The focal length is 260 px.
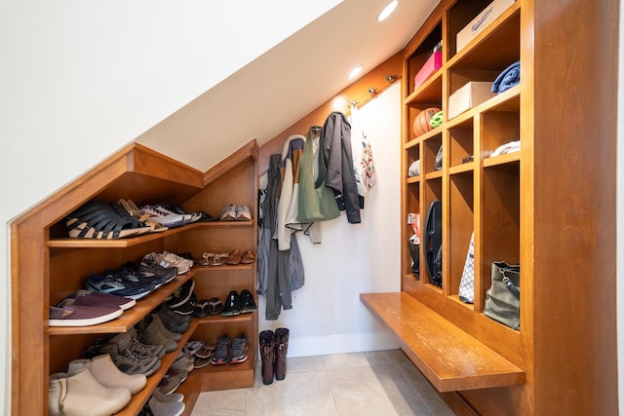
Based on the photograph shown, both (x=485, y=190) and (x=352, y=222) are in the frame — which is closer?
(x=485, y=190)

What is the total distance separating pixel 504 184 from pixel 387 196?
3.13ft

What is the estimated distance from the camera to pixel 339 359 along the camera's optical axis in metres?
2.07

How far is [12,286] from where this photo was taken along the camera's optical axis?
78 centimetres

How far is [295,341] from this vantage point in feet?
6.97

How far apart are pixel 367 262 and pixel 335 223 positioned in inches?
16.8

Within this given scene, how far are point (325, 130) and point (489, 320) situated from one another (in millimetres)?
1507

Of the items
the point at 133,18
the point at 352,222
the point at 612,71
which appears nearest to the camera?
the point at 133,18

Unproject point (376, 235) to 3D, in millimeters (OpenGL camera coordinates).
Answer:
(551, -232, -2205)

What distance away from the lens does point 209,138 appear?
1290mm

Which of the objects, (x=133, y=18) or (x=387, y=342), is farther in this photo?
(x=387, y=342)

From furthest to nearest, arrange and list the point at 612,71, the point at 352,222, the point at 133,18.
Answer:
the point at 352,222
the point at 612,71
the point at 133,18

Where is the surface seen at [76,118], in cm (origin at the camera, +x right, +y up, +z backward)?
(-71, 27, -78)

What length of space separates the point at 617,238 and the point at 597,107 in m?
0.52

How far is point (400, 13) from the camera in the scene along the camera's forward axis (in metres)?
1.51

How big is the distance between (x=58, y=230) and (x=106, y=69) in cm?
66

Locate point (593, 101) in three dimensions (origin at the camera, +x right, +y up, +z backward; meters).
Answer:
(1.12, 0.42, -1.03)

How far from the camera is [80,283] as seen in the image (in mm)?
1183

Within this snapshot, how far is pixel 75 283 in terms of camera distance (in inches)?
45.6

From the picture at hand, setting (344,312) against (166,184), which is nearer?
(166,184)

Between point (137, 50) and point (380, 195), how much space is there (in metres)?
1.83

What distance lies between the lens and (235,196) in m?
2.08

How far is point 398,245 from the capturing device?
2.22m
